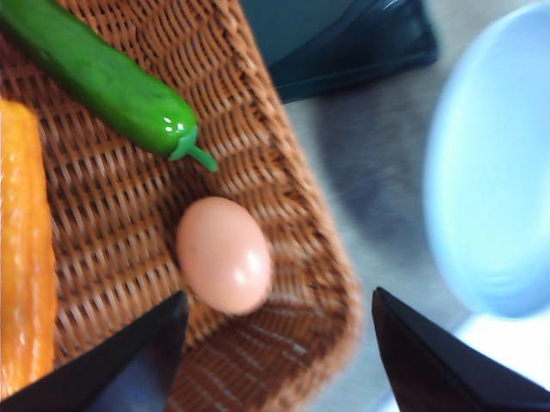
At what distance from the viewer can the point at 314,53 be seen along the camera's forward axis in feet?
0.975

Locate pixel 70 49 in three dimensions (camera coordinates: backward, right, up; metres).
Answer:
(-0.177, -0.097, 0.071)

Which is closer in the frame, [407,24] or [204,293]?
[204,293]

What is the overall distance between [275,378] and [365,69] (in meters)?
0.246

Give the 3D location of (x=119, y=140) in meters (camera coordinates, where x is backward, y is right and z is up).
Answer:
(-0.205, -0.087, 0.034)

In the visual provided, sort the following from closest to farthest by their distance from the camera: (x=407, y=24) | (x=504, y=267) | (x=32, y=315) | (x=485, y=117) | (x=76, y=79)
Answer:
(x=32, y=315) → (x=76, y=79) → (x=485, y=117) → (x=504, y=267) → (x=407, y=24)

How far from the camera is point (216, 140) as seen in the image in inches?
8.36

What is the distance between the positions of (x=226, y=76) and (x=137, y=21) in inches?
2.62

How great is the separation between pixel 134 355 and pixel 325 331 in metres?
0.132

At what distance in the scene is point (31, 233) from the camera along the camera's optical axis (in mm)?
143

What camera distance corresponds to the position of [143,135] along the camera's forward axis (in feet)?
0.605

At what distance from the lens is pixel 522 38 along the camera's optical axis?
0.260 meters

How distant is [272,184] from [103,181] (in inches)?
3.36

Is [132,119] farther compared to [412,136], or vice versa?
[412,136]

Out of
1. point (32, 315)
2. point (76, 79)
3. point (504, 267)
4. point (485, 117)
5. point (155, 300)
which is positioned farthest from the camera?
point (504, 267)

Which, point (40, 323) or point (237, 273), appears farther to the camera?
point (237, 273)

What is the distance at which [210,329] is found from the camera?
22.0cm

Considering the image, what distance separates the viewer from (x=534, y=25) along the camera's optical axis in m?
0.253

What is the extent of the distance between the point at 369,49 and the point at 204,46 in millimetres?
176

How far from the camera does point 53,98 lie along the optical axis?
192 mm

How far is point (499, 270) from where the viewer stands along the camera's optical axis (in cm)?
31.5

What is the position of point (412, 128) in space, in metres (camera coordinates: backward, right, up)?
(-0.343, 0.110, 0.068)

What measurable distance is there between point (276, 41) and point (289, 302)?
183 millimetres
